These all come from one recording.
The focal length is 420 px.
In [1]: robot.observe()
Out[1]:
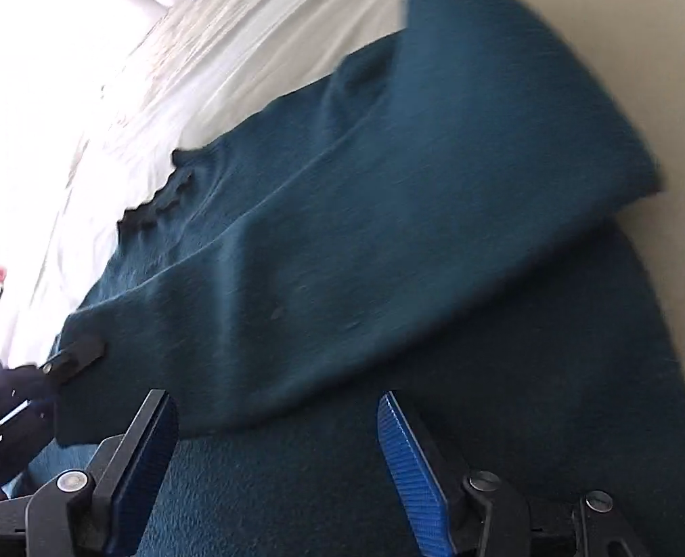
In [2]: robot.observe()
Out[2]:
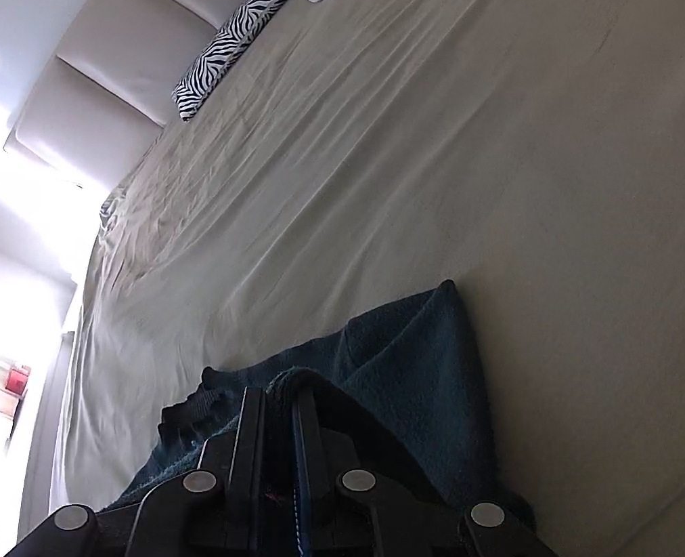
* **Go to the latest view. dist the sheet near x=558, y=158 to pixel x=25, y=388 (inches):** 105
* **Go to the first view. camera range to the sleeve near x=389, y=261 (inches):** 6
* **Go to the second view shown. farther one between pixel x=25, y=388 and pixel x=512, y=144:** pixel x=25, y=388
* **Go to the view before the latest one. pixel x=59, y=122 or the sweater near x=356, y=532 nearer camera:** sweater near x=356, y=532
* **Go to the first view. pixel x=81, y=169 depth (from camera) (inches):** 33
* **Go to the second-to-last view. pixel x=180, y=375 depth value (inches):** 8
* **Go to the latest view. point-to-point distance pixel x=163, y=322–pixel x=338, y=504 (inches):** 21
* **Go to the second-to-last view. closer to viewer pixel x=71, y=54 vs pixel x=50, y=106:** pixel x=71, y=54
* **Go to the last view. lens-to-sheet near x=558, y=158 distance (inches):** 9
